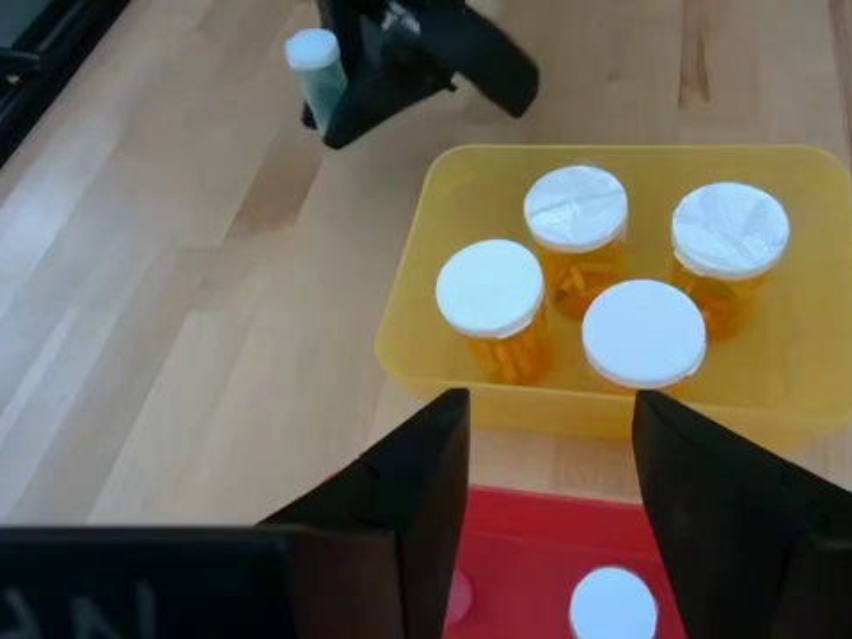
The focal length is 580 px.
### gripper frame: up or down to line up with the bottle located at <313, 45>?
Up.

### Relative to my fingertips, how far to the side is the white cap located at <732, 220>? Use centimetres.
8.5cm to the right.

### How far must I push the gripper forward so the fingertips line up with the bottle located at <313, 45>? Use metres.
Approx. 0.247m.

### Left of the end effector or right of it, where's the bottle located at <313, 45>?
Left.

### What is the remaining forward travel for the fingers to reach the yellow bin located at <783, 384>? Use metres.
Approx. 0.145m.

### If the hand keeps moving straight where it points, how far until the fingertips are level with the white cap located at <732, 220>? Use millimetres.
Approx. 139mm.

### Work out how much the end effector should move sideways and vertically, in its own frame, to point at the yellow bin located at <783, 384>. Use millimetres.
122mm to the right, 61mm down.

